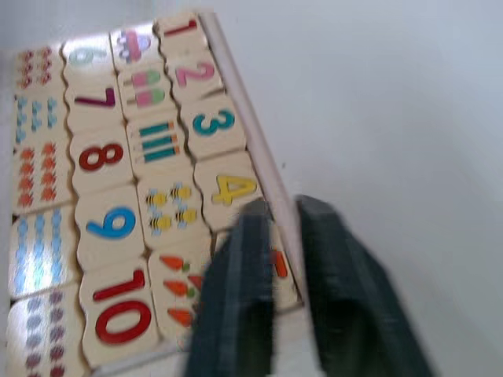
What's the number tile near (107, 215)'s width?
=> Best guess: 2.6 centimeters.
i need the depth for the number tile near (107, 215)
=> 13.5 centimeters, roughly.
